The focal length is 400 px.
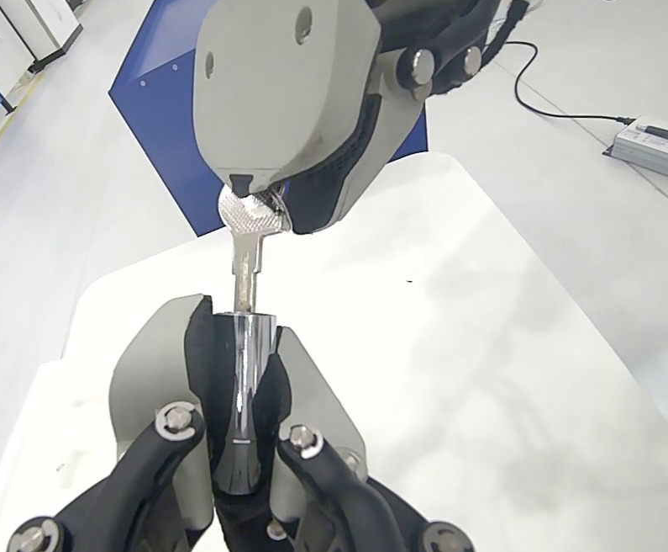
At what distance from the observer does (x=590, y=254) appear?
1.19m

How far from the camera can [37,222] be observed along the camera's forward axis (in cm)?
217.5

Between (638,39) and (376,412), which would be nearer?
(376,412)

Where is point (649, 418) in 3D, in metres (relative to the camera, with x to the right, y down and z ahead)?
(0.230, 0.104, 0.322)

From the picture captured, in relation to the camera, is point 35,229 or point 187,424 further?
point 35,229

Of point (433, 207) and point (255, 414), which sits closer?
point (255, 414)

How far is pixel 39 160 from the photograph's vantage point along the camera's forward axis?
9.362 ft

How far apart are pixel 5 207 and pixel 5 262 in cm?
78.0

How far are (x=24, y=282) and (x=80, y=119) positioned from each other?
1.96 metres

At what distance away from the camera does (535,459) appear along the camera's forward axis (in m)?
0.32

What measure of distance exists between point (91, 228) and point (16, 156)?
79.91 inches

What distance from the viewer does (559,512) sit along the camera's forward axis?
0.29 metres

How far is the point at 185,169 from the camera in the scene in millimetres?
621

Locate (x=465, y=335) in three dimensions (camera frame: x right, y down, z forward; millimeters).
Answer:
(121, 56, 404)

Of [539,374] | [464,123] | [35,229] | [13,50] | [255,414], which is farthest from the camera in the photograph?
[13,50]

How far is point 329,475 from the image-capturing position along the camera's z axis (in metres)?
0.08

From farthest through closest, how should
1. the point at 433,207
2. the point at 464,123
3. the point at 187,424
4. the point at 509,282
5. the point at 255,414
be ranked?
1. the point at 464,123
2. the point at 433,207
3. the point at 509,282
4. the point at 255,414
5. the point at 187,424

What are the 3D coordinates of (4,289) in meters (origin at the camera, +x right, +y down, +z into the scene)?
(-1.716, 0.037, 1.806)

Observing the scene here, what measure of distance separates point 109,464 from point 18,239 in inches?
96.34

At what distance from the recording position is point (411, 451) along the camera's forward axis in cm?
33.7

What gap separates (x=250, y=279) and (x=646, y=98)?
72.55 inches

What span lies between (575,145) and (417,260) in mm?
1259

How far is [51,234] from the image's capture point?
2.04 m
